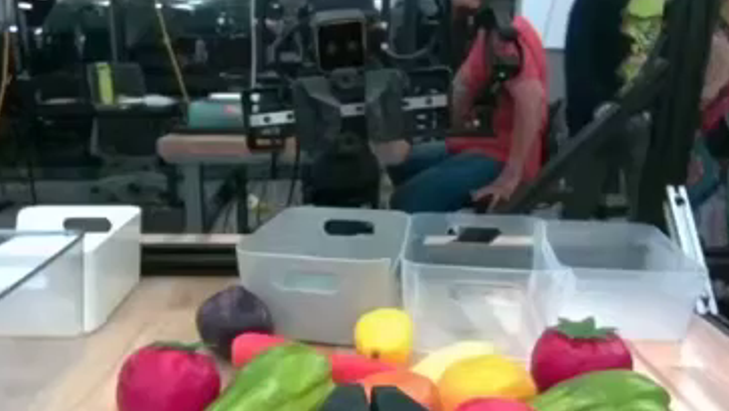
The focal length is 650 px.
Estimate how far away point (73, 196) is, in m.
3.760
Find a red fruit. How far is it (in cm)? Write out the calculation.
Position in the image: (168, 381)
Endpoints: (123, 365), (201, 410)
Span in the image = sqrt((201 - 123)^2 + (410 - 365)^2) = 90 px
Physical span: about 5.8 cm
Depth = focal length * physical span / span in the image = 650 * 5.8 / 90 = 41.9 cm
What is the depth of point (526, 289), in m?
0.532
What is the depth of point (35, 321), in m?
0.471
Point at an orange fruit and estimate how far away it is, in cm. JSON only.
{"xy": [486, 377], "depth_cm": 42.1}
